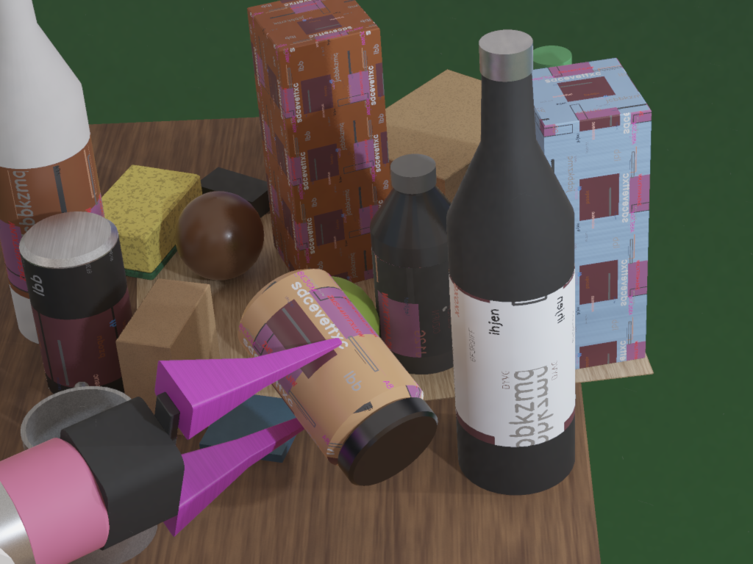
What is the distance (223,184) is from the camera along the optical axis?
4.761ft

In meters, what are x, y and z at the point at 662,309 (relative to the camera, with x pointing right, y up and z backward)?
(0.452, -0.044, -2.877)

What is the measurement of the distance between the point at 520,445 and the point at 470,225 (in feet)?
0.52

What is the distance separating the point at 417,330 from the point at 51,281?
0.25 m

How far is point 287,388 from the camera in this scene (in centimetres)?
104.2

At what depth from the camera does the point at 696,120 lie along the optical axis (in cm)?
336.2

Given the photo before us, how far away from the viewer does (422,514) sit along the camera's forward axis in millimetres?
1143

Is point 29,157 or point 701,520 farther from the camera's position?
point 701,520

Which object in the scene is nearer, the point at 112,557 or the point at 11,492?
the point at 11,492

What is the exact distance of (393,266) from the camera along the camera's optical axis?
3.987 ft

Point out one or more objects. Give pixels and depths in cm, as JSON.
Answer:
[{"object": "bottle", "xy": [512, 291], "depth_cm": 106.3}, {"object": "can", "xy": [77, 298], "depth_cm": 120.1}]

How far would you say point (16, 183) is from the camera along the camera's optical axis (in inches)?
48.83

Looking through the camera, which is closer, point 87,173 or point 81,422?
point 81,422

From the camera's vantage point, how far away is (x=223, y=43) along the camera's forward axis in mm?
3742

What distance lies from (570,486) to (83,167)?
0.40 meters

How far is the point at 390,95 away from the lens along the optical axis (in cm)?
351.3

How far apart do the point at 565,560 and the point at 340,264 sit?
33.5 centimetres

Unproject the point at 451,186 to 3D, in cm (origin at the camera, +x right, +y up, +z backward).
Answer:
(5.7, 7.3, -139.0)
